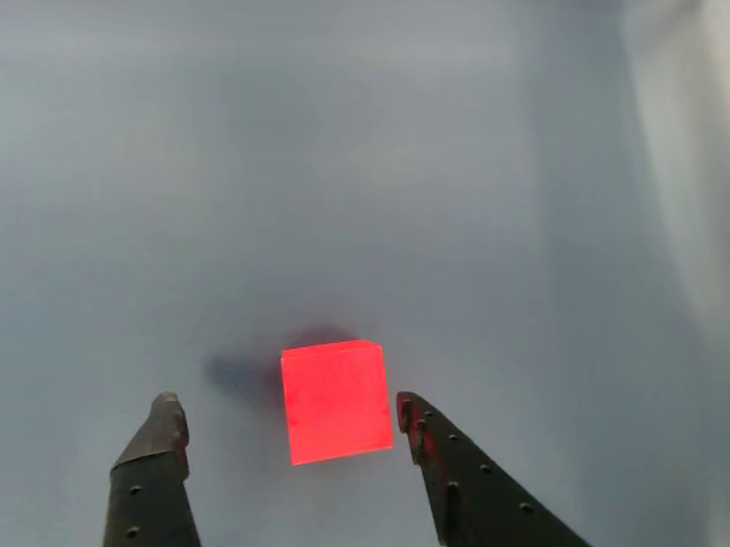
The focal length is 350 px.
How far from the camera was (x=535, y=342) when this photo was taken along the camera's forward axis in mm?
176

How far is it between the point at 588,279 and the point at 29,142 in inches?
10.31

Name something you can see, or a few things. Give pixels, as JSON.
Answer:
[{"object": "red cube", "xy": [336, 400]}]

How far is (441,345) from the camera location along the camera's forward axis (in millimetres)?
167

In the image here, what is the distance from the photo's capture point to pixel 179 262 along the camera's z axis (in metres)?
0.15

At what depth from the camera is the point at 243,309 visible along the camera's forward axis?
0.15 m

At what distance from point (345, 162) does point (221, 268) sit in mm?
74

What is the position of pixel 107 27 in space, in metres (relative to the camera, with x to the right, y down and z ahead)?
(-0.108, -0.103, 0.142)

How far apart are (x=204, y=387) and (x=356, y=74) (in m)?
0.16

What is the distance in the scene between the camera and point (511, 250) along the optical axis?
6.96 inches

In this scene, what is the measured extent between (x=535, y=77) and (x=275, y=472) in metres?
0.22

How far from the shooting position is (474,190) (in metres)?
0.17

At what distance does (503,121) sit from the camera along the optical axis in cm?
17.9

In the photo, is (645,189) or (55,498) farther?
(645,189)

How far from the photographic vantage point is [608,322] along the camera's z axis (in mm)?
185

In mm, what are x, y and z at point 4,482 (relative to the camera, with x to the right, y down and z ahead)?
(-149, 86, 126)

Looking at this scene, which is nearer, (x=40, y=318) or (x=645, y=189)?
(x=40, y=318)
